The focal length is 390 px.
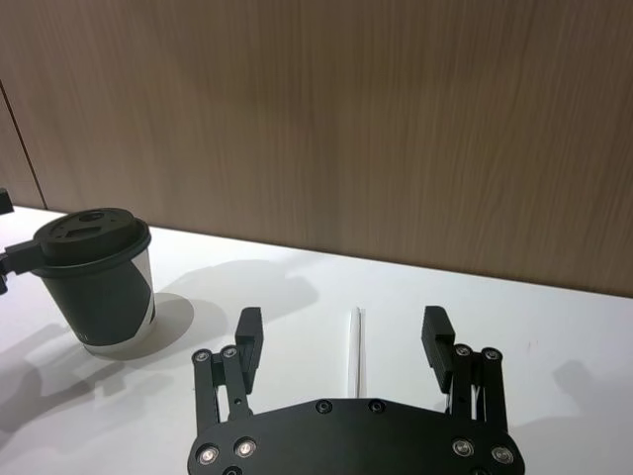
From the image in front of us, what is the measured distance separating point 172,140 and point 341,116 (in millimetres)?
217

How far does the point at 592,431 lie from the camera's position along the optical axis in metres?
0.260

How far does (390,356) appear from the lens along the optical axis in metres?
0.322

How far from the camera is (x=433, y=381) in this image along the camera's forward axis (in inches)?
11.78

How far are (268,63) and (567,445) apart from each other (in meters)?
0.404

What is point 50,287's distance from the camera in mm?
288

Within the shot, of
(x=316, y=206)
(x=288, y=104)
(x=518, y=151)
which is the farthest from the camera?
(x=316, y=206)

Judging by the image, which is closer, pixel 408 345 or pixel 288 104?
pixel 408 345

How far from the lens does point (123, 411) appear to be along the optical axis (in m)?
0.279

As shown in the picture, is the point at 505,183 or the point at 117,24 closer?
the point at 505,183

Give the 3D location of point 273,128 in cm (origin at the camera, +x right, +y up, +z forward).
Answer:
(-4.9, 11.9, 42.4)

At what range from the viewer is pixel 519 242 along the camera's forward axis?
1.289 feet

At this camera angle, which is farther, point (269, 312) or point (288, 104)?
point (288, 104)

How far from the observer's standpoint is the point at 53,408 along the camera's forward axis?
282mm

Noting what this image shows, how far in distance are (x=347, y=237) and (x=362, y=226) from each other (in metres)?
0.025

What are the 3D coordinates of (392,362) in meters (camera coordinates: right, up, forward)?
(0.060, -0.102, 0.317)

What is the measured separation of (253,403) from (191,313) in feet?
0.423

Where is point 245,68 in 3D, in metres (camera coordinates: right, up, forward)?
(-0.076, 0.176, 0.404)

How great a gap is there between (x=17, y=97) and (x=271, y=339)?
49.4cm

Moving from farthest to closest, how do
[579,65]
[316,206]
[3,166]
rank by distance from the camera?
1. [3,166]
2. [316,206]
3. [579,65]

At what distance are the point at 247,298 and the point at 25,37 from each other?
426 mm

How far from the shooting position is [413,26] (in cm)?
33.7

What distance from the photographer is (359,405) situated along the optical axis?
116 mm
